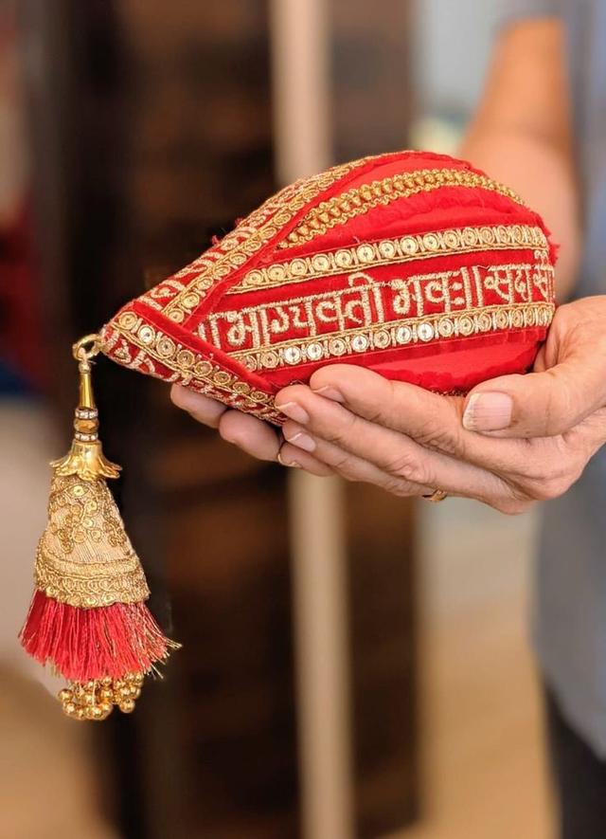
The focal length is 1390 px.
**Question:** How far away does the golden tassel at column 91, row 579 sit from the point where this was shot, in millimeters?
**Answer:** 537 mm.

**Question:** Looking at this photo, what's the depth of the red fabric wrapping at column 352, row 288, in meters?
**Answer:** 0.535 m.

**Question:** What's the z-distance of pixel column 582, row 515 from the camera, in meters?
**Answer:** 0.757 m.

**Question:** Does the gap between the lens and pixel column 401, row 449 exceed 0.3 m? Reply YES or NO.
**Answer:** YES.

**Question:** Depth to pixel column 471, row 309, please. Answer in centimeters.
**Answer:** 55.2 cm.

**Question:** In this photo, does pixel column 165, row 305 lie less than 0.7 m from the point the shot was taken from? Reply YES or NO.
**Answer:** YES.

